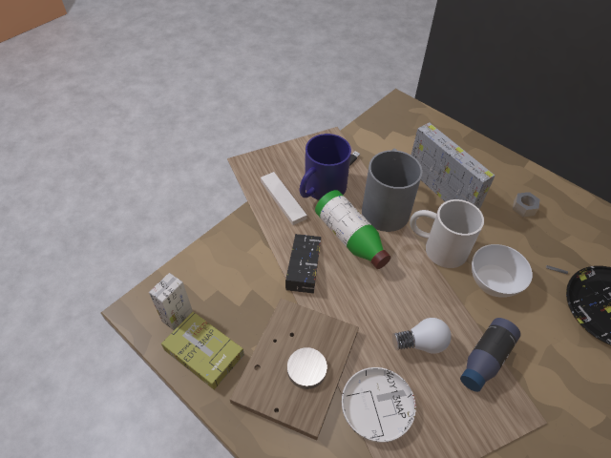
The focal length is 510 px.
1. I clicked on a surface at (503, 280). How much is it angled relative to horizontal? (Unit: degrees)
about 0 deg
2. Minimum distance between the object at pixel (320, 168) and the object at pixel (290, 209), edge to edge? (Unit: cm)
about 1.6 cm
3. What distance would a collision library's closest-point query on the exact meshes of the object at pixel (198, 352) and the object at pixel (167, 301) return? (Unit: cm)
about 1.0 cm
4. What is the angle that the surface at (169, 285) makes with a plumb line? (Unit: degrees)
about 89 deg
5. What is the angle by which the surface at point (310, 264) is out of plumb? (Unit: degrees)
about 75 deg
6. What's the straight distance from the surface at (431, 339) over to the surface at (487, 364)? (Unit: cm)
about 8.0 cm
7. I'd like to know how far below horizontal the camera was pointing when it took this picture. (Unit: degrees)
about 53 deg
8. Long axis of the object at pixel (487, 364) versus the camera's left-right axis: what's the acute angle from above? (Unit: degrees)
about 50 deg
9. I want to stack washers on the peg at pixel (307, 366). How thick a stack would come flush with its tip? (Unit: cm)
about 1.3 cm
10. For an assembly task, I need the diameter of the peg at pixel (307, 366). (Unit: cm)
about 5.4 cm
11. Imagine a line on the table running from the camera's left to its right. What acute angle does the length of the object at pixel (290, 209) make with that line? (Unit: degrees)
about 59 deg
